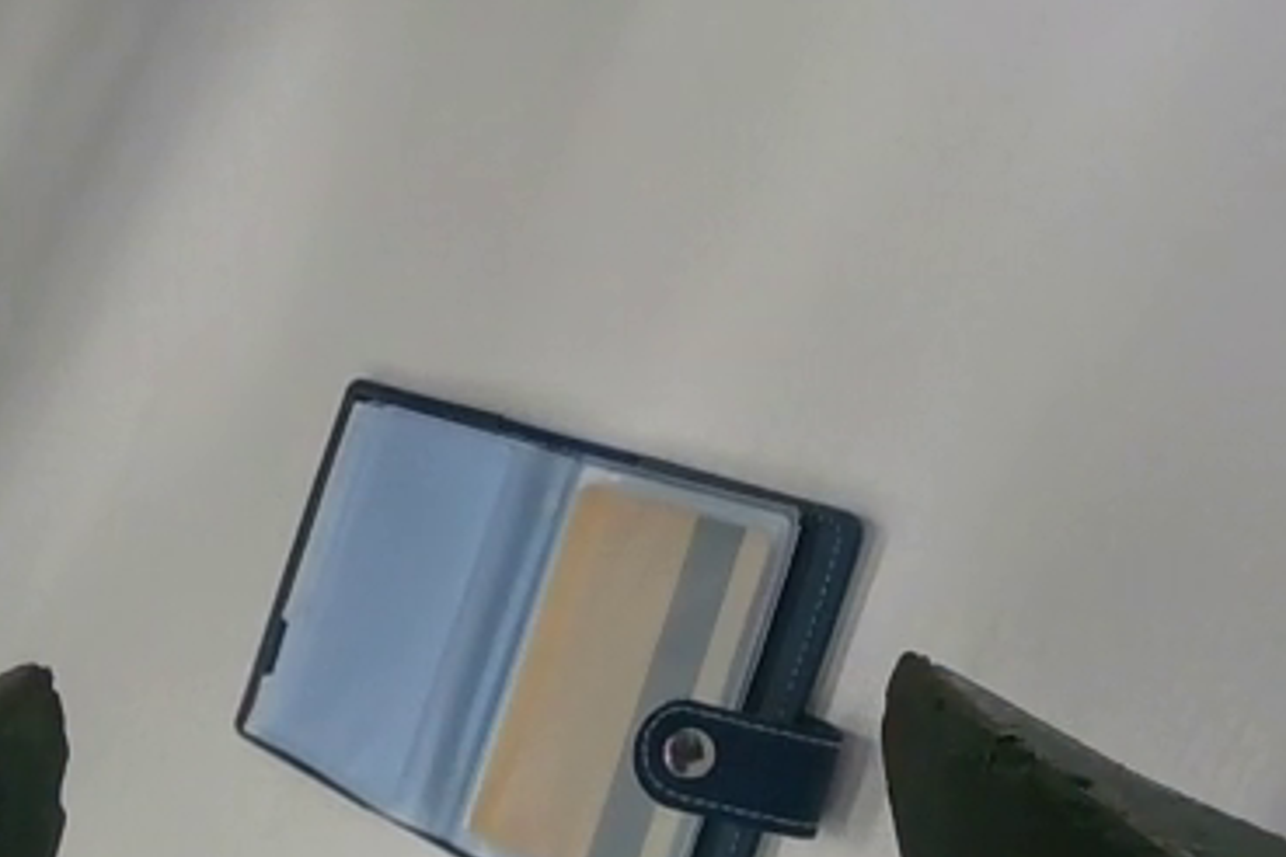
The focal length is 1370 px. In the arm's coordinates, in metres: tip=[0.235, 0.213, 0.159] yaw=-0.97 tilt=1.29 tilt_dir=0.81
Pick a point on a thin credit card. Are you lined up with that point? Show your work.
Thin credit card: pixel (663, 583)
Going straight down, the gripper lands at: (935, 825)
Offset right in the picture ≈ -0.052 m
Offset up in the picture ≈ 0.055 m
Picture right, in the arm's axes = (cos(yaw), sin(yaw)) = (cos(-0.97), sin(-0.97)) = (0.565, -0.825)
Picture up, in the arm's axes = (-sin(yaw), cos(yaw)) = (0.825, 0.565)
Move = offset right * picture right + offset up * picture up = -0.052 * (0.565, -0.825) + 0.055 * (0.825, 0.565) = (0.016, 0.074) m
Target = tip + move = (0.235, 0.213) + (0.016, 0.074) = (0.251, 0.287) m
Distance to move = sqrt(0.016^2 + 0.074^2) = 0.076 m
Lined up (within 0.02 m)? 0.076 >= 0.02, so no
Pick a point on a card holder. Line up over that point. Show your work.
Card holder: pixel (548, 646)
Going straight down, the gripper lands at: (935, 825)
Offset right in the picture ≈ -0.083 m
Offset up in the picture ≈ 0.046 m
Picture right, in the arm's axes = (cos(yaw), sin(yaw)) = (cos(-0.97), sin(-0.97)) = (0.565, -0.825)
Picture up, in the arm's axes = (-sin(yaw), cos(yaw)) = (0.825, 0.565)
Move = offset right * picture right + offset up * picture up = -0.083 * (0.565, -0.825) + 0.046 * (0.825, 0.565) = (-0.009, 0.094) m
Target = tip + move = (0.235, 0.213) + (-0.009, 0.094) = (0.226, 0.307) m
Distance to move = sqrt((-0.009)^2 + 0.094^2) = 0.094 m
Lined up before moving (within 0.02 m)? 0.094 >= 0.02, so no
